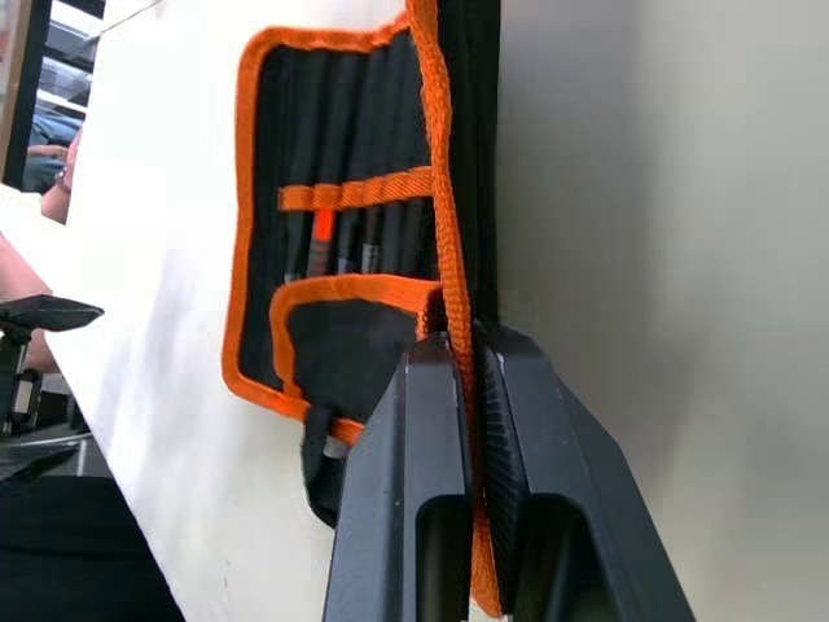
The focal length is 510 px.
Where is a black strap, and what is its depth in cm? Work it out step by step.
Position in the image: (324, 472)
Edge pixels: (322, 407), (322, 520)
Span in pixels = 520 - 407 = 113 px
True span ≈ 3.9 cm
Depth = focal length * true span / span in pixels = 510 * 3.9 / 113 = 17.6 cm
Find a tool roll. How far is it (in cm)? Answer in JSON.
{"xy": [364, 255], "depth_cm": 17.5}
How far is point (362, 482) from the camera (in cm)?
6.3
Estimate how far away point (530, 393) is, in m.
0.070
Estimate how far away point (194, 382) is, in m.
0.303
